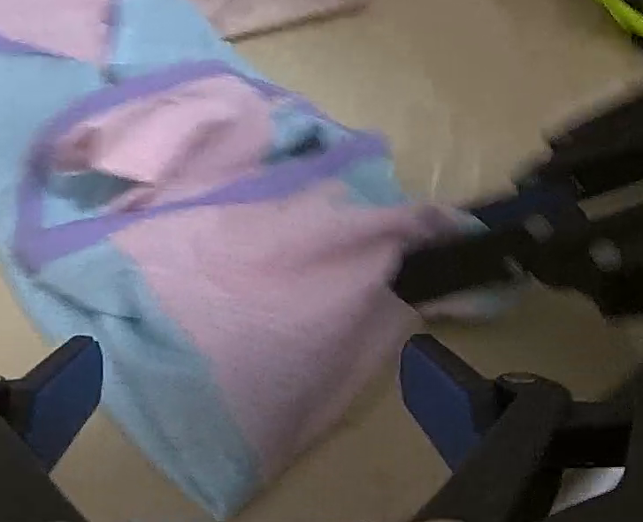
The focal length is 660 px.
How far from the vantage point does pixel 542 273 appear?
17.5cm

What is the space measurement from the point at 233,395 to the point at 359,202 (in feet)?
0.262

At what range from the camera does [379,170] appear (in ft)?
0.779

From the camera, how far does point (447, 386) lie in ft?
0.384

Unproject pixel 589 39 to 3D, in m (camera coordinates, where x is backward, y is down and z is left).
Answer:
(-0.402, -0.144, -0.184)

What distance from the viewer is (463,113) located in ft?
1.044

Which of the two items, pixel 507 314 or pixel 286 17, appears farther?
pixel 286 17

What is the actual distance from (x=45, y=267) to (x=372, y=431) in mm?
119

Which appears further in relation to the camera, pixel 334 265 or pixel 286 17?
pixel 286 17

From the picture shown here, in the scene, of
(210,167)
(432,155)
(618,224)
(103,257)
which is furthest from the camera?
(432,155)

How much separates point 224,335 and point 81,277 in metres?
0.054

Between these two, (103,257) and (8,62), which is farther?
(8,62)

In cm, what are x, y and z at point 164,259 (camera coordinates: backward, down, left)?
(-19.6, 0.0, 4.7)

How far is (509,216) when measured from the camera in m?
0.194

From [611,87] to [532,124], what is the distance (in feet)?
0.270

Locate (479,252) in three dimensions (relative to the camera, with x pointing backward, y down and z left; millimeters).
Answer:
(-188, -2, -46)

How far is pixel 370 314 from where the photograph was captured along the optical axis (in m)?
0.204

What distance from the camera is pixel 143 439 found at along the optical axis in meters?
0.179

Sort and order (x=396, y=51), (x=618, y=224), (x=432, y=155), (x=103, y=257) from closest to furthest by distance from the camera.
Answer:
(x=618, y=224)
(x=103, y=257)
(x=432, y=155)
(x=396, y=51)

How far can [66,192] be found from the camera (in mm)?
233

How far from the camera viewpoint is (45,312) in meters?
0.205

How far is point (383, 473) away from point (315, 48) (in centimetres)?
25.4

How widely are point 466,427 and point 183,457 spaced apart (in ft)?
0.307
